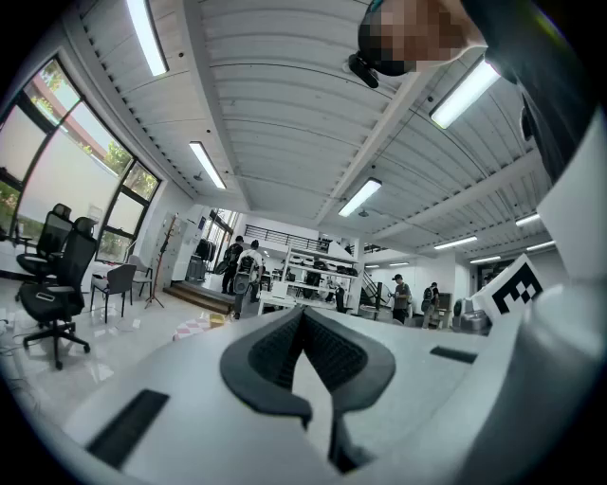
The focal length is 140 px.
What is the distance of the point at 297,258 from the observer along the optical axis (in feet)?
11.921

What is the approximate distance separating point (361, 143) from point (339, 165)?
0.508 metres

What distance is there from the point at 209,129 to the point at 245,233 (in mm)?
4772

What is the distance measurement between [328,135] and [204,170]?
8.703ft

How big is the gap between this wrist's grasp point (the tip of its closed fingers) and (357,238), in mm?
4501

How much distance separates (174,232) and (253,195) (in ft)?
7.089

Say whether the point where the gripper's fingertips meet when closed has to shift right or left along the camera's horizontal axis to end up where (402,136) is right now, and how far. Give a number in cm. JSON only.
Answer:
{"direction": "right", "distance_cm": 116.7}

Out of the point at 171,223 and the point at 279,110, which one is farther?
the point at 171,223

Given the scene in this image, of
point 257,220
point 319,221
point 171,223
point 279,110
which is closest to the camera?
point 279,110

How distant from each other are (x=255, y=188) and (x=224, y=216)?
10.485 feet

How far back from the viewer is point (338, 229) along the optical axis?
4.284 m

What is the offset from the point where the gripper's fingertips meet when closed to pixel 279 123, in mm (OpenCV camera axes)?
(-302, -1508, 1349)

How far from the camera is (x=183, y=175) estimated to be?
278.9 cm

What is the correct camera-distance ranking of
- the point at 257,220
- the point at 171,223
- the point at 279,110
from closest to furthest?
1. the point at 279,110
2. the point at 171,223
3. the point at 257,220

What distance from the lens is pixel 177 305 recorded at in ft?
7.353

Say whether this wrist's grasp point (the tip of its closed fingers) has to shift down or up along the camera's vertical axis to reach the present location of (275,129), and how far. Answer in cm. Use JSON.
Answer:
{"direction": "up", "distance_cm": 149.7}

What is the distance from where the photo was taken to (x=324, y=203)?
3182 millimetres

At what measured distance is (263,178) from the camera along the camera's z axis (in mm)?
2663

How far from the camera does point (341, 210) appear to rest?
2599 millimetres

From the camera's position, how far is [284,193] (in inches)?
122.98

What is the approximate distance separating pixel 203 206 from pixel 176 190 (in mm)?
1415

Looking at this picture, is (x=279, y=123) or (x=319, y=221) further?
(x=319, y=221)

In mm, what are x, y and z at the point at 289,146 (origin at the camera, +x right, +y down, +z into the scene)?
(-190, -1347, 1804)

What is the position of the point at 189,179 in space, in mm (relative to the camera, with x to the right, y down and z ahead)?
(-2948, -1601, 2955)

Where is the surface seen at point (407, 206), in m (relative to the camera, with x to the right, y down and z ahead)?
(2.170, -0.715, 2.558)

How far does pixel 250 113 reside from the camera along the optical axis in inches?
52.40

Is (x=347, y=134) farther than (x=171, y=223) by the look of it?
No
